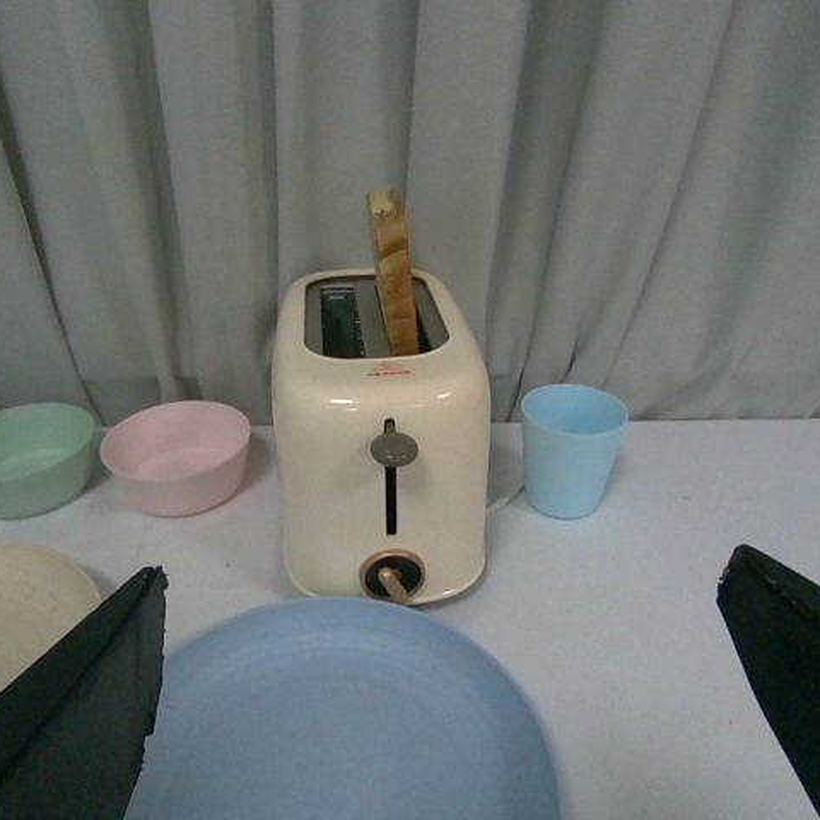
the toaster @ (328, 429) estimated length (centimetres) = 17.8
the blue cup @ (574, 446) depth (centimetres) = 47.2
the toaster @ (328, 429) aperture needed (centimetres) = 12.0
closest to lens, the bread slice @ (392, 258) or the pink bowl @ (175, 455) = bread slice
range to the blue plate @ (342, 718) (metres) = 0.363
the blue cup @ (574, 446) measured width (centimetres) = 6.7
